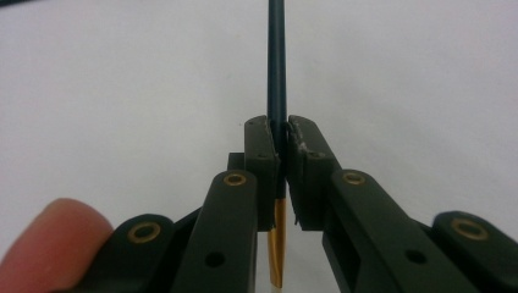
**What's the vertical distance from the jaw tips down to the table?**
Approximately 3.5 centimetres.

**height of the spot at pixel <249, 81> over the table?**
Approximately 0.0 centimetres.

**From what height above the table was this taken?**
Approximately 14.5 centimetres.

